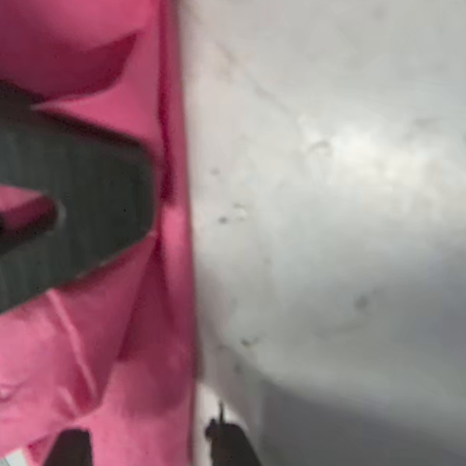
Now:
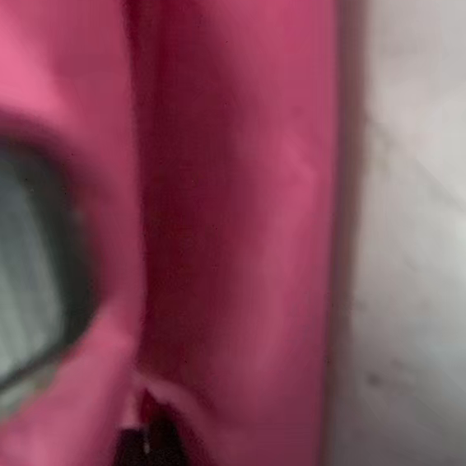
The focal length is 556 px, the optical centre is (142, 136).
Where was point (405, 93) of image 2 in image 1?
[240, 27]
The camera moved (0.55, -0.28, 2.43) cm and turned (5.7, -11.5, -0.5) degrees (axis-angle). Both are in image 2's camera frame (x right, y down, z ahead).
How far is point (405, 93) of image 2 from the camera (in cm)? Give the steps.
Same point in image 1: (240, 27)
Lens distortion: small, but non-square pixels can throw off triangulation
Depth by eye ≈ 4.8 cm
